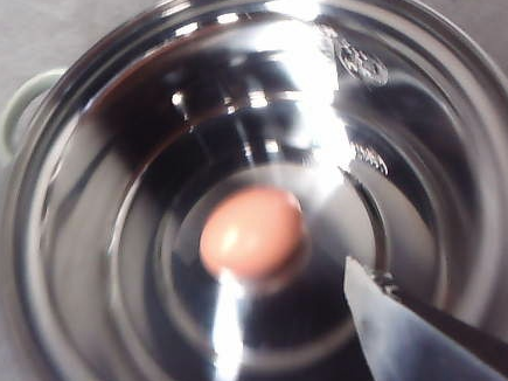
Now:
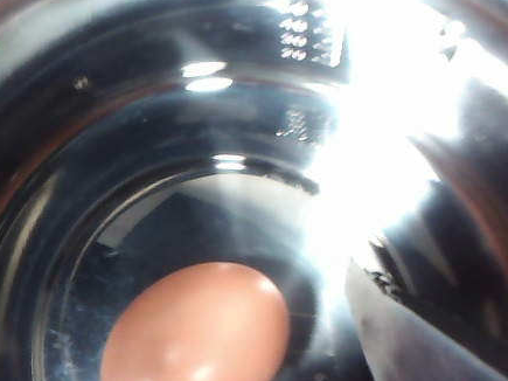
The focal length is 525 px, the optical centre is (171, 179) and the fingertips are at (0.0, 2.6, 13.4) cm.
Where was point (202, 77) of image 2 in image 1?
[260, 102]
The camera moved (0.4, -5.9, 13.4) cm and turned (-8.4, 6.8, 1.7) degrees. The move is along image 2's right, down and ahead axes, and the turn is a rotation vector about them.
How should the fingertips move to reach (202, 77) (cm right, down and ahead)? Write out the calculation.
Match in image 1: (260, 102)
Lens distortion: small
Without the rotation = (260, 102) rotated by (8.4, -6.8, -1.7) degrees = (195, 21)
Shift in y = 21 - 77 = -56 px
Pixels from centre = 21 - 179 = -158 px
Depth = (focal length · move down - pixels from centre · move ahead) / shift = (525 · (-5.9) - (-158) · 13.4) / (-56) = (-3097.5 - (-2117.2)) / (-56) = -980.3 / (-56) = 17.5 cm
Right of the camera = (x - centre x) · depth / focal length = (202 - 171) · 17.5 / 525 = 1.0 cm
Down from the camera = (y - centre y) · depth / focal length = (77 - 179) · 17.5 / 525 = -3.4 cm
Offset = (right, down, depth) - fingertips = (1.0, -3.4, 17.5) - (0.0, 2.6, 13.4) = (1.0, -6.0, 4.1) cm
Between the fingers? no
